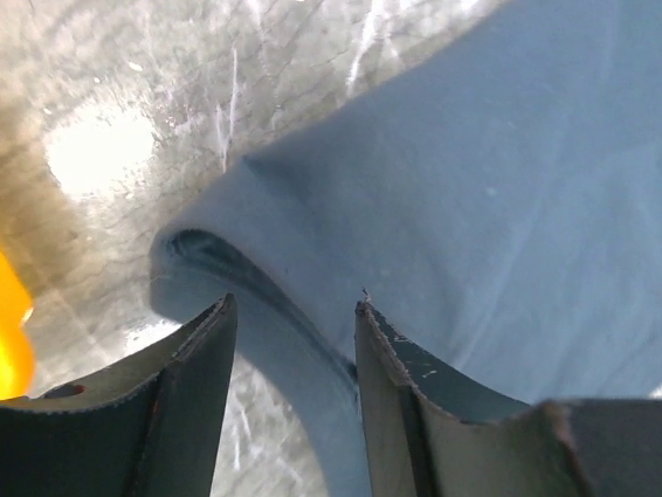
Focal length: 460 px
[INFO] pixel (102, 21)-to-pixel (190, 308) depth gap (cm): 2.7
